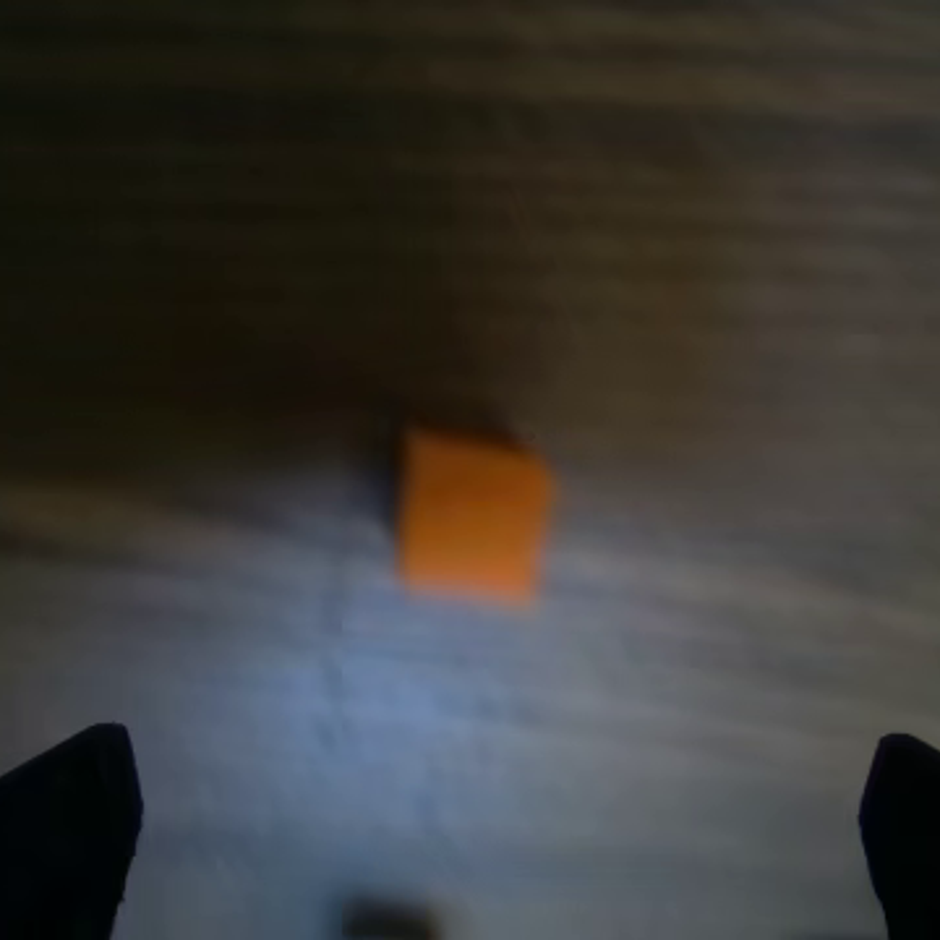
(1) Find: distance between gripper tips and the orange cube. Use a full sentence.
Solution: The distance from the fingertips to the orange cube is 6.7 cm.
